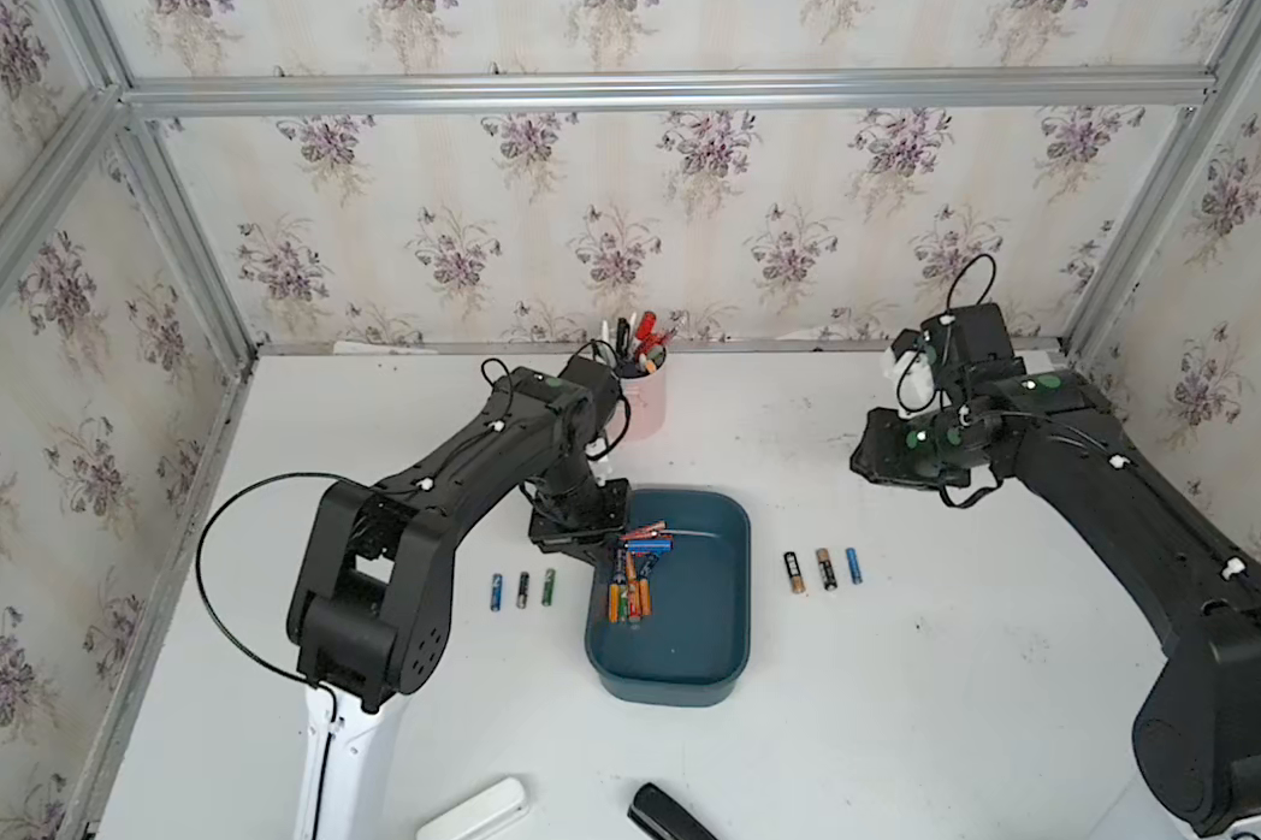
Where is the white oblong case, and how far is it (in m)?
(444, 833), 0.793 m
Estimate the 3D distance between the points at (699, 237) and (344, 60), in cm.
46.8
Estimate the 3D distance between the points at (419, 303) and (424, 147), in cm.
23.7
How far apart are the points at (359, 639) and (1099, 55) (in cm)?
97.0
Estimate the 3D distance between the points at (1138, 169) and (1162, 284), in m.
0.15
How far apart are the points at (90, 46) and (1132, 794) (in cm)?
112.3
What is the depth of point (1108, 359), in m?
1.22
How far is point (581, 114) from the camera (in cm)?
102.3
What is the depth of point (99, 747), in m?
0.92
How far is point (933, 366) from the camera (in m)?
0.73
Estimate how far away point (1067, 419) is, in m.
0.61
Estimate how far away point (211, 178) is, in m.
1.06
